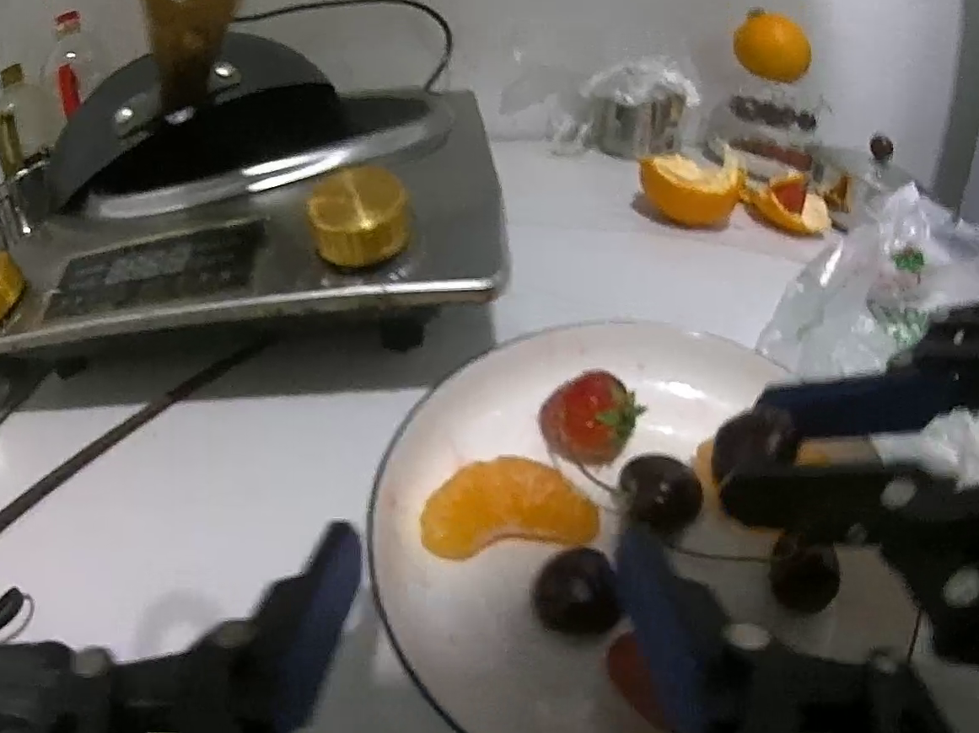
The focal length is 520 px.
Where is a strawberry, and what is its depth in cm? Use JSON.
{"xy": [590, 414], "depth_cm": 17.4}
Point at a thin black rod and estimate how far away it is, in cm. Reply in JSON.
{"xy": [87, 455], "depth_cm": 20.1}
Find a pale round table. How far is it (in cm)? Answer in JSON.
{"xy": [236, 468], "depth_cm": 20.0}
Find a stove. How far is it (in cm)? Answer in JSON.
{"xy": [253, 258], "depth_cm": 19.4}
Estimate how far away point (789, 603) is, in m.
0.128
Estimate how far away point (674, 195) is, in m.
0.354
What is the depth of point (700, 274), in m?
0.321
